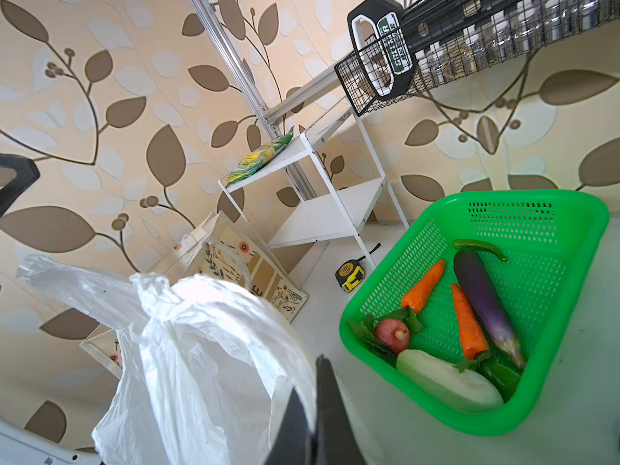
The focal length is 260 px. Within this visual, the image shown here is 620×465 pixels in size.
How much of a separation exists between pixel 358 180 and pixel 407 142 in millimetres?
207

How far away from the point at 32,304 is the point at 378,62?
809 millimetres

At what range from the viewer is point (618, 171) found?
0.41 m

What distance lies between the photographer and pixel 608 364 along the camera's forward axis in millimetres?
296

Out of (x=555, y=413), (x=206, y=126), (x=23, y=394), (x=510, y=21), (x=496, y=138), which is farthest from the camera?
(x=206, y=126)

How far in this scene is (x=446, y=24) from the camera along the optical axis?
0.31 metres

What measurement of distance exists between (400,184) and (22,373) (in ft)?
3.08

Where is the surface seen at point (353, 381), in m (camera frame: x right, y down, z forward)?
(0.077, 0.240, 0.454)

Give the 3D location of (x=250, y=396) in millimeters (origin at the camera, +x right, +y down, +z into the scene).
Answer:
(-32, 82, 142)

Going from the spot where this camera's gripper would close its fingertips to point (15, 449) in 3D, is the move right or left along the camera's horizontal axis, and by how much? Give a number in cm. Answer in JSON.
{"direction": "left", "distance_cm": 38.3}

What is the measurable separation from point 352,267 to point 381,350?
0.25 meters

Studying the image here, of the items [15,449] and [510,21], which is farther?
[15,449]

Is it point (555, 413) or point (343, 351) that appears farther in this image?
point (343, 351)

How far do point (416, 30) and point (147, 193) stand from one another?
26.88 inches

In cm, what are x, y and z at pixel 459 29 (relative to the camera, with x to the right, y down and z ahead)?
(18.0, -22.9, 30.3)

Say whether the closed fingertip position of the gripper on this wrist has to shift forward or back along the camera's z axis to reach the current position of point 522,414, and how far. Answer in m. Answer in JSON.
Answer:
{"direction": "forward", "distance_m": 0.139}

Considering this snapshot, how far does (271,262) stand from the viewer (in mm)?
674

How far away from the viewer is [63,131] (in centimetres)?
58.9

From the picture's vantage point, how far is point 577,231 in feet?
1.23

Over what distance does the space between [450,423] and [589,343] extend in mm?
221

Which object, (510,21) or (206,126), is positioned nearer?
(510,21)

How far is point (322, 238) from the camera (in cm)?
56.6

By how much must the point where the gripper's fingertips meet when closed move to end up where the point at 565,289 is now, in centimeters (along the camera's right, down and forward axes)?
(28.6, 1.2, 19.2)

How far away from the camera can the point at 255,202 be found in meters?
0.87

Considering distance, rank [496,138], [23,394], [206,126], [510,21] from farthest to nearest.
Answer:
[206,126] > [23,394] > [496,138] > [510,21]

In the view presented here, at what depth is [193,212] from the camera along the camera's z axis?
75.5 centimetres

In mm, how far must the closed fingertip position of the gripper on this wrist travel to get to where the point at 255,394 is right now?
62
